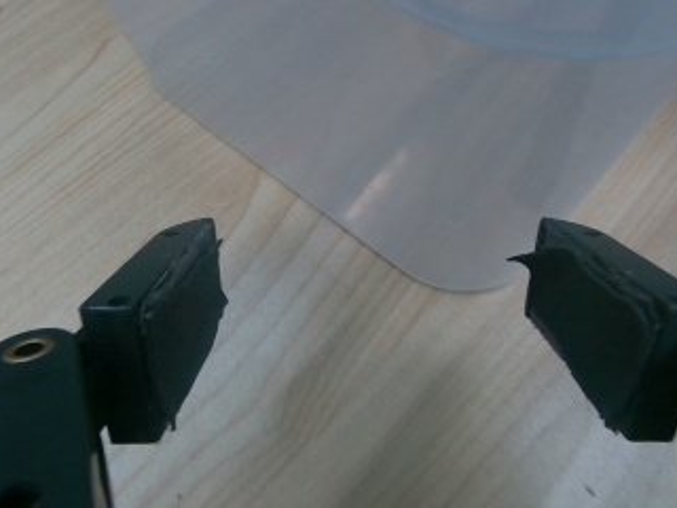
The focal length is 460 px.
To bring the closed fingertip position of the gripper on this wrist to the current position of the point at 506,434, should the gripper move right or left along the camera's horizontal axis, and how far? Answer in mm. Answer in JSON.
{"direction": "right", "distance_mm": 32}

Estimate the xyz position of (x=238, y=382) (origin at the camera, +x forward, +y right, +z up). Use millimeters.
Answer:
(128, -28, -36)

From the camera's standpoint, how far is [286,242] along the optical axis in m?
0.15

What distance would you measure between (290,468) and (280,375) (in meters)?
0.02

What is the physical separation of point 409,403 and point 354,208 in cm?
6.2

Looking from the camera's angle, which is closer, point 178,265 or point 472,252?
point 178,265

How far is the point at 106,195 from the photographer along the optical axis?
0.16 meters

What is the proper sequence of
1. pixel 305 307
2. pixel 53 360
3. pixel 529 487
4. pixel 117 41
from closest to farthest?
pixel 53 360
pixel 529 487
pixel 305 307
pixel 117 41

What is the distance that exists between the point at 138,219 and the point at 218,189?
29 millimetres

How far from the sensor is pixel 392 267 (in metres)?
0.14

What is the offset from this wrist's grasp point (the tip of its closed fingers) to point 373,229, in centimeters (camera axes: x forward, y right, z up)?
(3.4, 0.0, 1.0)

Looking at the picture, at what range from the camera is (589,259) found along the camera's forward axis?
8.2cm

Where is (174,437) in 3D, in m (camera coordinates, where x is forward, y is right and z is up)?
(0.123, -0.044, -0.049)

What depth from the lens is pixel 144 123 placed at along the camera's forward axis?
175mm

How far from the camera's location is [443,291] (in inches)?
5.35

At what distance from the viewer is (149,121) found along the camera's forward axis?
175 mm

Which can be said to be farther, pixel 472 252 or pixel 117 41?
pixel 117 41

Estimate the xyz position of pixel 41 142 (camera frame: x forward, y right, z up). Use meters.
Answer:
(0.175, -0.113, 0.042)

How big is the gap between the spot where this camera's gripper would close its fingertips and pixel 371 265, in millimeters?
30

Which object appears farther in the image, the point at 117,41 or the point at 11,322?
the point at 117,41

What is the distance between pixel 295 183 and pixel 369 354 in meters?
0.06

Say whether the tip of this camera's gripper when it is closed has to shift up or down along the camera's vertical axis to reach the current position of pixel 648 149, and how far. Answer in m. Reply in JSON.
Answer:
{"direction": "up", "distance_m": 0.038}

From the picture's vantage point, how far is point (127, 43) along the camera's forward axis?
0.20 metres

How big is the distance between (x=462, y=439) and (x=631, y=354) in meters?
0.06

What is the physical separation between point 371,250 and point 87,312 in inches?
3.47

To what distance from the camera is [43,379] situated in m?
0.06

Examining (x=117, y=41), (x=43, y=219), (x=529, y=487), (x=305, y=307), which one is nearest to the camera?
(x=529, y=487)
